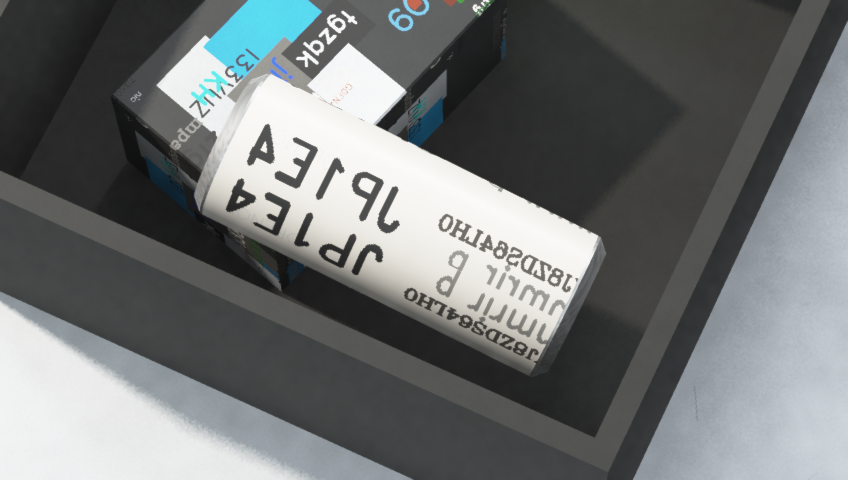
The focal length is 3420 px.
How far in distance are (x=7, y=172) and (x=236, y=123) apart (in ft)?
0.446

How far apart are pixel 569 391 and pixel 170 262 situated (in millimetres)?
179

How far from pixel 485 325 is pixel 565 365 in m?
0.098

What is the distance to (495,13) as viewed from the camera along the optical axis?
122.3cm

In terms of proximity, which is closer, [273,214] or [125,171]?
[273,214]

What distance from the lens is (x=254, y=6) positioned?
1.210 metres

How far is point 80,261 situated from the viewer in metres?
1.159

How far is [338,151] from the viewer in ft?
3.741

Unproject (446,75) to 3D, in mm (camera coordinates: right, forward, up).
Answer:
(8, 1226, 59)

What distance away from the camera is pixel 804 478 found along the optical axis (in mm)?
1222

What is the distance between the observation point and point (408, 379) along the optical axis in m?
1.111

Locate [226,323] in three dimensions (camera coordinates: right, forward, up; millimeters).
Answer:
(-66, 1146, -28)

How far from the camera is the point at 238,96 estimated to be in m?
1.199

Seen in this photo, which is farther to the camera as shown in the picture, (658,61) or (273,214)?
(658,61)

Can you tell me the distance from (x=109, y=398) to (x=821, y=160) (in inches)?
10.87

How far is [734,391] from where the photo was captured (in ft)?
4.046
